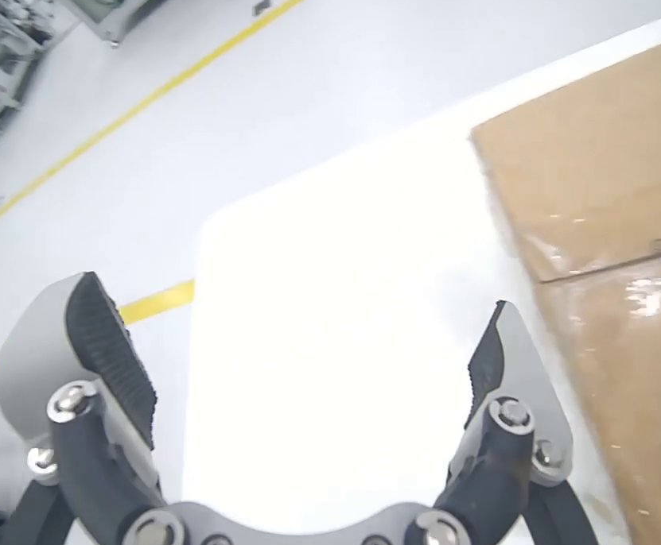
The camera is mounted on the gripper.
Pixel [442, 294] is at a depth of 39.2 cm.
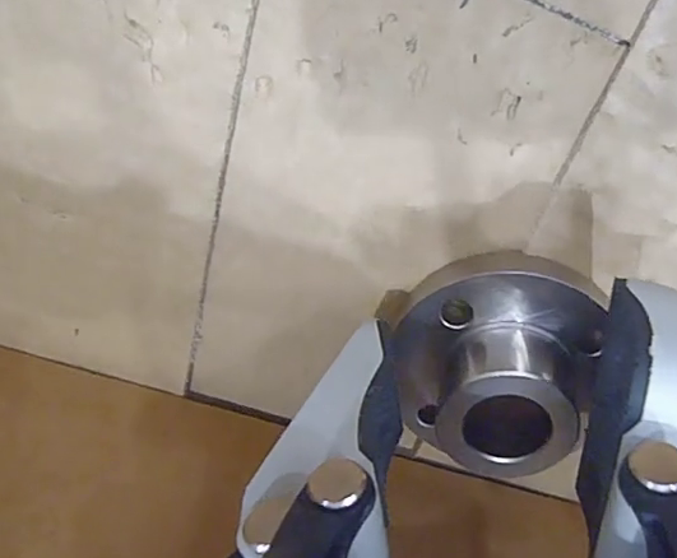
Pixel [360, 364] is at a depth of 11.3 cm.
